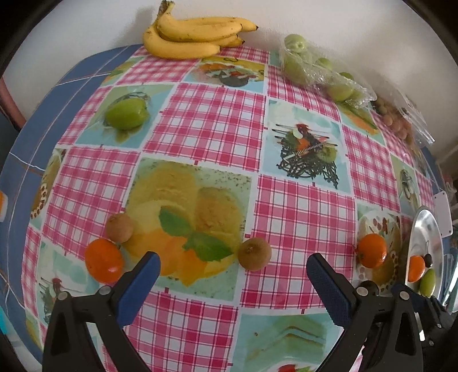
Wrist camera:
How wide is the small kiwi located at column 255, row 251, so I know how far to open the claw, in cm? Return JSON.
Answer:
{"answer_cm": 2.6}
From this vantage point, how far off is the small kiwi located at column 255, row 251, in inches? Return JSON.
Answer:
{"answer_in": 4.9}
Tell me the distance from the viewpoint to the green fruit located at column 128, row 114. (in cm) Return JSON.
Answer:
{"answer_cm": 14.9}
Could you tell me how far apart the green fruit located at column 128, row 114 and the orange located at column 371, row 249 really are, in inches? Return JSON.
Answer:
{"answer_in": 11.4}
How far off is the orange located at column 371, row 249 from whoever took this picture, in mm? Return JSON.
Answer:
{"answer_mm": 130}
